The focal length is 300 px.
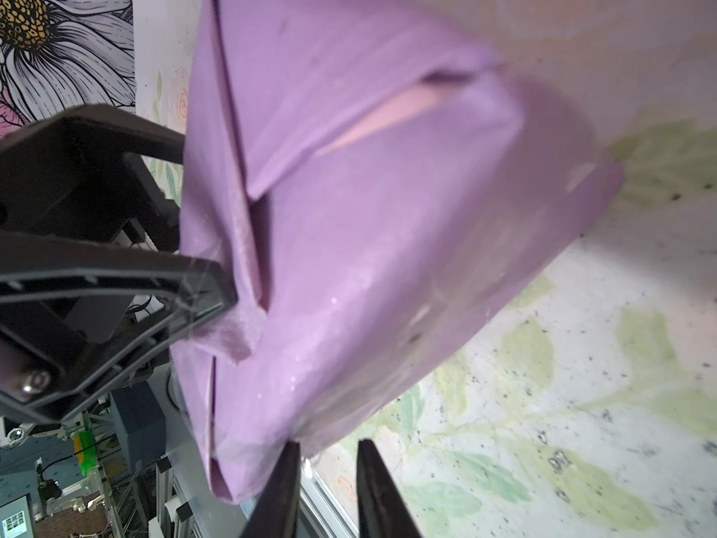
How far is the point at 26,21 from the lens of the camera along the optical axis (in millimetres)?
378

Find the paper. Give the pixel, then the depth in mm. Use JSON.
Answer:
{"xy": [371, 233], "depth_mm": 47}

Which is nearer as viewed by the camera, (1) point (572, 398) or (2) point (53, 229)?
(2) point (53, 229)

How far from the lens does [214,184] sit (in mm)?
75

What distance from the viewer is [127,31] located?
45.7 cm

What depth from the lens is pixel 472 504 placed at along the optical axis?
0.626ft

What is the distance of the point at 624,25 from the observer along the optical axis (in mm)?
128

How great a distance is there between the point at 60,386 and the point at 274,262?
8.8cm

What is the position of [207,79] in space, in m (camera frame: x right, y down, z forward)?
(-0.034, -0.040, 0.067)

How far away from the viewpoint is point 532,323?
15.8cm

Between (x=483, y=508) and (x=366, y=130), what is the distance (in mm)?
224

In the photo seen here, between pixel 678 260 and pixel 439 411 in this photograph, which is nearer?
pixel 678 260

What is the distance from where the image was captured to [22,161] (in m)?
0.093

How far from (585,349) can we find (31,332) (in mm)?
211

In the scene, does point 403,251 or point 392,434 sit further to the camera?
point 392,434

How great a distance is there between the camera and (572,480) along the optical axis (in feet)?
0.512

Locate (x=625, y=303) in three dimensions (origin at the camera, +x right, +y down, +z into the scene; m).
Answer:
(0.109, 0.014, 0.137)

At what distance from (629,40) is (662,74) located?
17 mm
